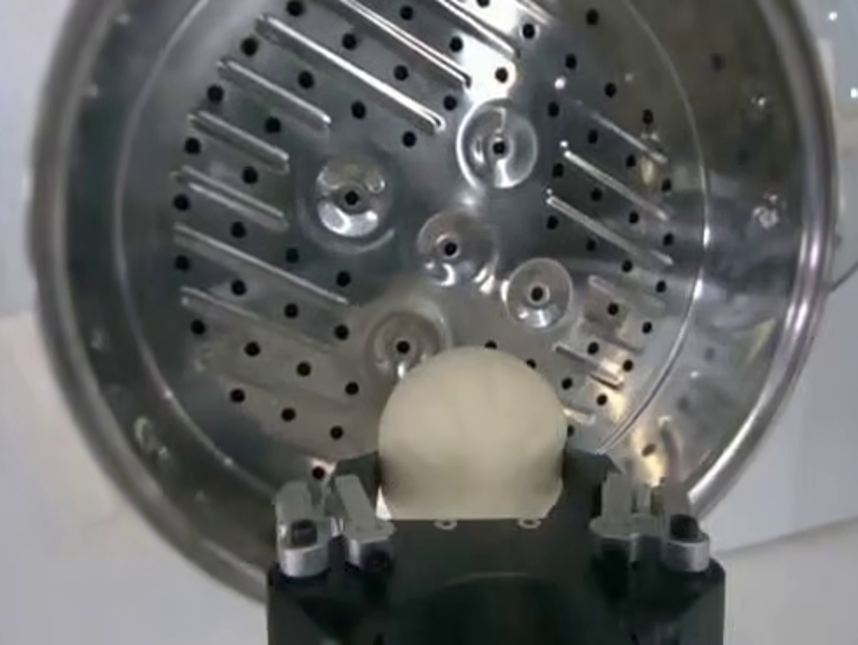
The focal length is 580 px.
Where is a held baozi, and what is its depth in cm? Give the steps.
Pixel: (470, 433)
Endpoints: (378, 432), (566, 435)
Apparent size = √((566 - 378)² + (435 - 432)²) = 188 px
Real size ≈ 7.2 cm
Distance = focal length × real size / apparent size = 580 × 7.2 / 188 = 22.2 cm
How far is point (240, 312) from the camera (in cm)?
25.6
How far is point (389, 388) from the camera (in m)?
0.284
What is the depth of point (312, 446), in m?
0.281
